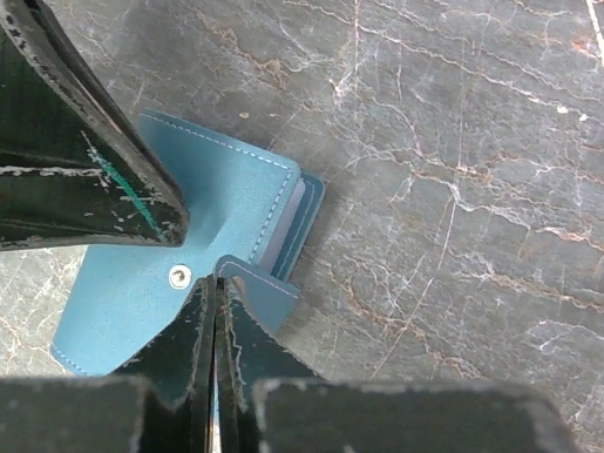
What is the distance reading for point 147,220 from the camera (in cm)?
15.1

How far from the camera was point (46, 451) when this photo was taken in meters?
0.028

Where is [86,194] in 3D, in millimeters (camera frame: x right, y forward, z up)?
(-62, 139, 9)

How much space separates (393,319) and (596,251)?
0.071 m

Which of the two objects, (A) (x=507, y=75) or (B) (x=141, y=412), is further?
(A) (x=507, y=75)

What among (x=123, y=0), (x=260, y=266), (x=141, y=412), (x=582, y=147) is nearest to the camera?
(x=141, y=412)

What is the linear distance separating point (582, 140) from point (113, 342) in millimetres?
182

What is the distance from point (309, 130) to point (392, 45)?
4.4 cm

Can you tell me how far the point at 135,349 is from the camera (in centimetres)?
17.8

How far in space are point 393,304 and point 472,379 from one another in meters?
0.038

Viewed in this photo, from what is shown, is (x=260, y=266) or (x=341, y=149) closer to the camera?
(x=260, y=266)

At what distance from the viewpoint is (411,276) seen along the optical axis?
0.647ft

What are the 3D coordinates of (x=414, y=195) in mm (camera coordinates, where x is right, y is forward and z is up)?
(41, 198, 12)

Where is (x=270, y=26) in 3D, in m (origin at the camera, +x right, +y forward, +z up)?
(-0.013, 0.206, 0.081)

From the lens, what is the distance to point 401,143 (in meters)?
0.199

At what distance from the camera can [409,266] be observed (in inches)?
7.77

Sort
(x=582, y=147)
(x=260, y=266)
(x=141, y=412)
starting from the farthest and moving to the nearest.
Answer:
(x=582, y=147), (x=260, y=266), (x=141, y=412)

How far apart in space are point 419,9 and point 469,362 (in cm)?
13.2

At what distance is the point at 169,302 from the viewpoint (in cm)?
17.7

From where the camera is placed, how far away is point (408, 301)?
0.646ft

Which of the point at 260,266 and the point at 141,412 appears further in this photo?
the point at 260,266

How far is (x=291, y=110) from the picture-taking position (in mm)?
204

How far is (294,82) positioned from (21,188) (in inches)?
4.51
